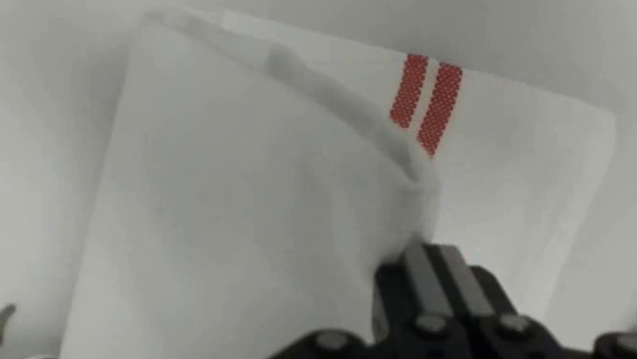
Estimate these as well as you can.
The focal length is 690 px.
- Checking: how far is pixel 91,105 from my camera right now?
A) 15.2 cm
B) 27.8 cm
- B
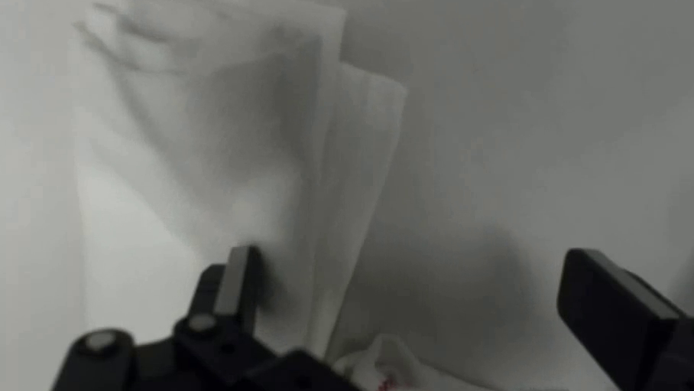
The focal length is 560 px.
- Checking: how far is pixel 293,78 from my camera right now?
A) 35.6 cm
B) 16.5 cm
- B
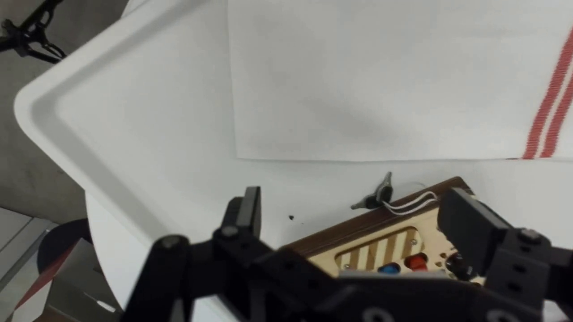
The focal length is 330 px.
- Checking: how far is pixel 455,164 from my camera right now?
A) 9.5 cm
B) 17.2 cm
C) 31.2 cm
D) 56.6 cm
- C
